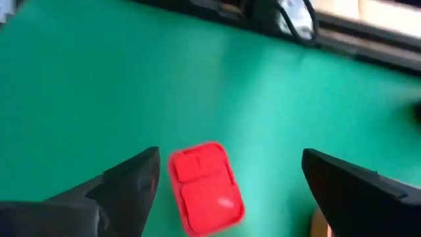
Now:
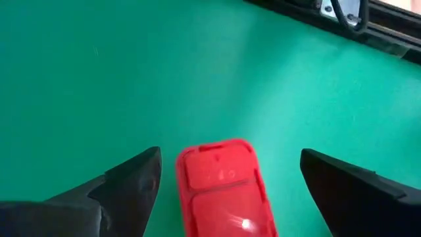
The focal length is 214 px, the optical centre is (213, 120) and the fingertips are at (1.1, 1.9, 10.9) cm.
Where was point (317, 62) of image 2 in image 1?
[283, 68]
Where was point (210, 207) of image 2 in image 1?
[195, 192]
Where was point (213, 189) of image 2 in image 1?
[197, 178]
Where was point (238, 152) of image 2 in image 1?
[212, 151]
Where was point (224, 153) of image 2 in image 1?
[203, 153]
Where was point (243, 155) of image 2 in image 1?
[216, 153]
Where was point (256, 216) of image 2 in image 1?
[229, 194]
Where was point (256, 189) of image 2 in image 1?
[227, 176]
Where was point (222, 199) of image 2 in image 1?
[203, 186]
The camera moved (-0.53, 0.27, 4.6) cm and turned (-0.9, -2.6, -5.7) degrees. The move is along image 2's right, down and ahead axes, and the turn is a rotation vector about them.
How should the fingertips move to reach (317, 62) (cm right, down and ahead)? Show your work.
Same point in image 1: (283, 68)
Lens distortion: small
With the camera's turn undone = (283, 68) rotated by (0.9, 2.6, 5.7) degrees = (299, 71)
Disparity in x = 299 − 317 = -18 px
Pixels from centre = 299 − 213 = 86 px
Depth = (focal length × move right − pixels from centre × move ahead) / disparity = (214 × (-0.53) − 86 × 4.6) / (-18) = (-113.42 − 395.6) / (-18) = -509.02 / (-18) = 28.3 cm
Right of the camera = (x − centre x) × depth / focal length = (317 − 213) × 28.3 / 214 = 13.8 cm
Down from the camera = (y − centre y) × depth / focal length = (62 − 120) × 28.3 / 214 = -7.7 cm
From the fingertips = (right, down, depth) − fingertips = (13.8, -7.7, 28.3) − (1.1, 1.9, 10.9) = (12.7, -9.6, 17.4) cm
Between the fingers? no
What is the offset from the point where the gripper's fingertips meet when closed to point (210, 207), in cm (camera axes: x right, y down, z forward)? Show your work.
Same point in image 1: (195, 192)
Lens distortion: small
With the camera's turn undone = (195, 192) rotated by (0.9, 2.6, 5.7) degrees = (198, 186)
Disparity in y = 186 − 207 = -21 px
Pixels from centre = 186 − 120 = 66 px
Depth = (focal length × move down − pixels from centre × move ahead) / disparity = (214 × 0.27 − 66 × 4.6) / (-21) = (57.78 − 303.6) / (-21) = -245.82 / (-21) = 11.7 cm
Right of the camera = (x − centre x) × depth / focal length = (210 − 213) × 11.7 / 214 = -0.2 cm
Down from the camera = (y − centre y) × depth / focal length = (207 − 120) × 11.7 / 214 = 4.8 cm
From the fingertips = (right, down, depth) − fingertips = (-0.2, 4.8, 11.7) − (1.1, 1.9, 10.9) = (-1.3, 2.9, 0.8) cm
Between the fingers? no
